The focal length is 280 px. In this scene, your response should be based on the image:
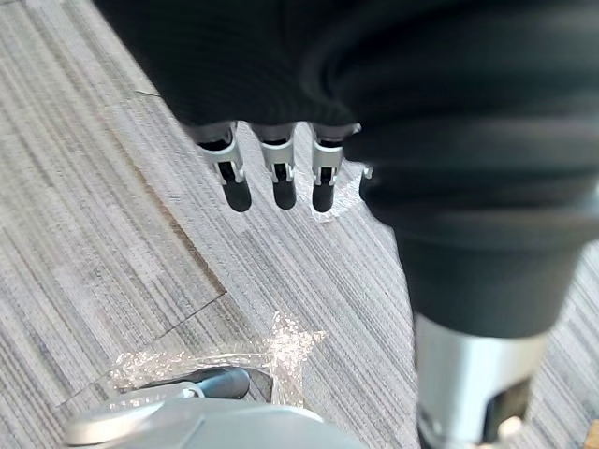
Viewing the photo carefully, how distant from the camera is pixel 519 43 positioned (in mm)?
43

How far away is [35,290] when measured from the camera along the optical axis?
533mm

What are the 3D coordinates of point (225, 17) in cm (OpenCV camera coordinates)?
(-1.6, -4.3, 5.6)

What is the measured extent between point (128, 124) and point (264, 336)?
0.524 metres

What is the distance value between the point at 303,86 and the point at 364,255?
573 millimetres

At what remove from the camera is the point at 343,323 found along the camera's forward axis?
23.20 inches

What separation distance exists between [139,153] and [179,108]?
60.9 cm

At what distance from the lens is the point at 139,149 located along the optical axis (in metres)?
0.593

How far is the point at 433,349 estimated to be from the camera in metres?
0.074

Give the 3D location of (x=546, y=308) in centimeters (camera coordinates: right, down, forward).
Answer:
(5.3, 1.7, 6.3)

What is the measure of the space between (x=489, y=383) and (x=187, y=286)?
1.885ft

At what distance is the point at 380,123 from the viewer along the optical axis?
0.061 meters

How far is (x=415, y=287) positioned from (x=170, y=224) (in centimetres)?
59.1

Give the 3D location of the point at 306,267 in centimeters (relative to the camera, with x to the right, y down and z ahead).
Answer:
(-0.2, 7.1, 59.8)

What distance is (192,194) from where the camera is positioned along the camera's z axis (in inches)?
23.35

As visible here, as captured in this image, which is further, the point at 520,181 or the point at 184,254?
the point at 184,254

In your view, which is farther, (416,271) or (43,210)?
(43,210)

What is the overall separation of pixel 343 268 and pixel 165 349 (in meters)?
0.385

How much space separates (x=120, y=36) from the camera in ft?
0.219

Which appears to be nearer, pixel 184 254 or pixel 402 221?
pixel 402 221

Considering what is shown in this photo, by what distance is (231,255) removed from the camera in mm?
583
